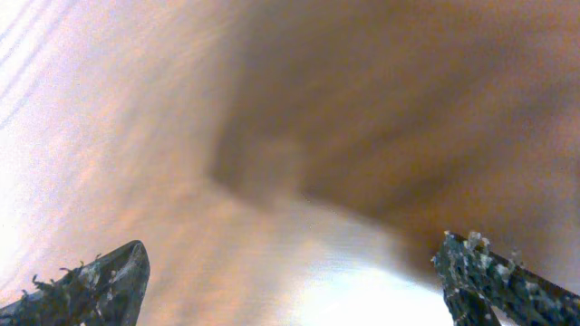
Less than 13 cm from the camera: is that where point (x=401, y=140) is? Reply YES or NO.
YES

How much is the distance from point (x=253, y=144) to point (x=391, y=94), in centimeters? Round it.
Approximately 6 cm.

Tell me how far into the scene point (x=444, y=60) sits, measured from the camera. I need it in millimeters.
Roughly 95 mm from the viewpoint.

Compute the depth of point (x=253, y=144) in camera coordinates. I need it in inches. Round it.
Depth: 5 in.

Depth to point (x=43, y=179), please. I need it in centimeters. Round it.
Maybe 19 cm.

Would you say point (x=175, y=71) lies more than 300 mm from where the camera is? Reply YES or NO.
NO

